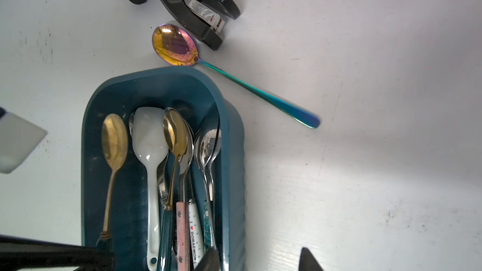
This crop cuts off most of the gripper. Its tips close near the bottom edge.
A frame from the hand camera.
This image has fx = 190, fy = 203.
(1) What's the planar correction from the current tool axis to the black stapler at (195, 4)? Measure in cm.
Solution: left 6.0, then up 12.8
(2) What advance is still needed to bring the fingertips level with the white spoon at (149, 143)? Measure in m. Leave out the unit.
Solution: 0.130
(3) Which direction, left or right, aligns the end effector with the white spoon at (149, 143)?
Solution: left
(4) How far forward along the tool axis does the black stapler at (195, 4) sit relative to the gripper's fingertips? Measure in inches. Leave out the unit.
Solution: 6.8
